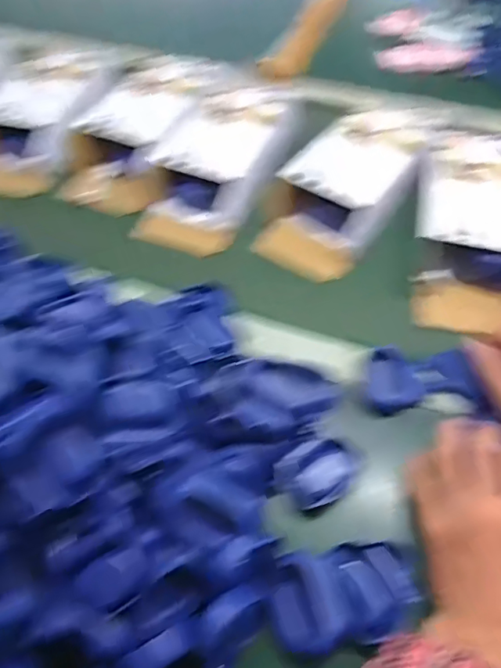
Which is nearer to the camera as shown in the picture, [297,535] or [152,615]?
[152,615]

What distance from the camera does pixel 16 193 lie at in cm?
62.0

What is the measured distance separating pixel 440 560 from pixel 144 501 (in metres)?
0.202

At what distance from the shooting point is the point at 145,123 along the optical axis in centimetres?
60.0

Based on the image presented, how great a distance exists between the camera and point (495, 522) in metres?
0.331

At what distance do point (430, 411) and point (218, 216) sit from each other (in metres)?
0.294

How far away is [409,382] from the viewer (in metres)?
0.450

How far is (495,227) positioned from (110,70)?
53.1cm

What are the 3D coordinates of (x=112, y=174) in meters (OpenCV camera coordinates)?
(-0.158, -0.183, 0.589)

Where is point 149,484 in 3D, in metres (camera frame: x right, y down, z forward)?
(-0.070, 0.104, 0.355)

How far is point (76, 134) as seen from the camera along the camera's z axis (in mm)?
599

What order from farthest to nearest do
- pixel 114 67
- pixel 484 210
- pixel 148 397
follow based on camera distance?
1. pixel 114 67
2. pixel 484 210
3. pixel 148 397

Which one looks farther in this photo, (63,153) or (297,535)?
(63,153)

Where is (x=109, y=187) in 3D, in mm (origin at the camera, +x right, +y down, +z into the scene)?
(-162, -170, 596)

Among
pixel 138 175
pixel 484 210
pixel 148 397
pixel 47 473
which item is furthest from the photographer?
pixel 138 175

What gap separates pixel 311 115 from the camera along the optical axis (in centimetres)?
68.7

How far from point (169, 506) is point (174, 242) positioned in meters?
0.304

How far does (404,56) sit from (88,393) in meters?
0.714

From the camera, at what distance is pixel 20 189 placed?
62.1 cm

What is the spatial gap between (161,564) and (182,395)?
0.113m

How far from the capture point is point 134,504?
1.139ft

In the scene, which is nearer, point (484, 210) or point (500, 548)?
point (500, 548)

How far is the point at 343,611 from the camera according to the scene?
1.092 ft
